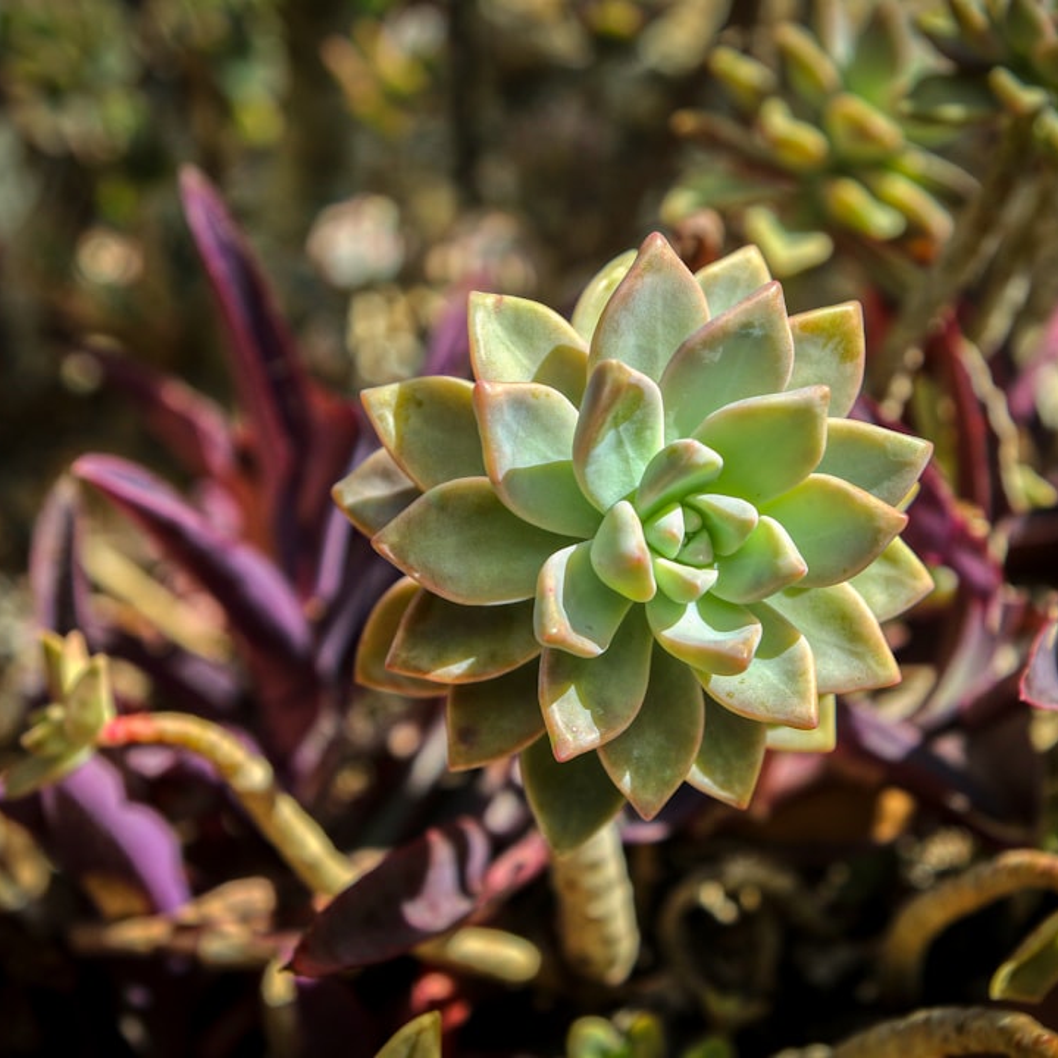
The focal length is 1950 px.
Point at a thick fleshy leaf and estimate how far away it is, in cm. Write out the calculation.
Position in the image: (468, 544)
Opposite edges: (384, 526), (544, 560)
Size in pixels = √((544 - 384)² + (560 - 526)²) = 164 px
Physical size ≈ 2.7 cm
Depth = focal length × physical size / size in pixels = 1950 × 2.7 / 164 = 32.1 cm
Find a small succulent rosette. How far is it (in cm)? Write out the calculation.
Position in the image: (639, 535)
Opposite edges: (450, 720), (858, 321)
Size in pixels = √((858 - 450)² + (720 - 321)²) = 571 px
Physical size ≈ 9.5 cm
Depth = focal length × physical size / size in pixels = 1950 × 9.5 / 571 = 32.4 cm
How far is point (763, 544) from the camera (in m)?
0.318
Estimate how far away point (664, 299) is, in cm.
32.3
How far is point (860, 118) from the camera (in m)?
0.419
